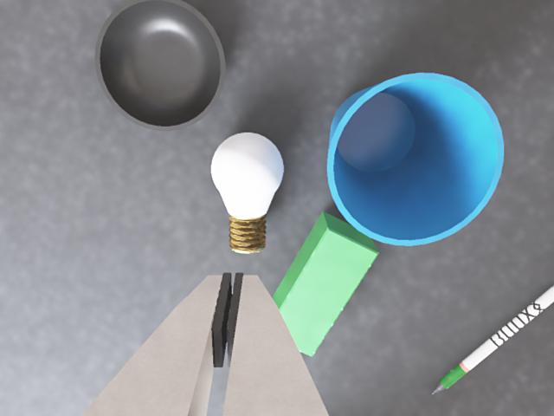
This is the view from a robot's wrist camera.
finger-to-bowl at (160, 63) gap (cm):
22.1
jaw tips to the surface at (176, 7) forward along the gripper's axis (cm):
19.2
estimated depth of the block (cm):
31.1
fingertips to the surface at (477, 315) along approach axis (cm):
20.5
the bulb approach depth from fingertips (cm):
16.2
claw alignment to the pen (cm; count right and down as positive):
[18.7, 16.1]
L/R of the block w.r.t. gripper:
right
